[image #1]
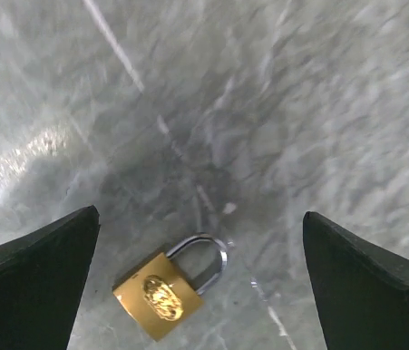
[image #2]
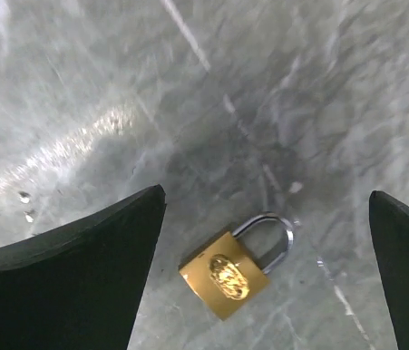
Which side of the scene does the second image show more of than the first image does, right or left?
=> left
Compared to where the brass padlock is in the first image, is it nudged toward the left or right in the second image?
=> right
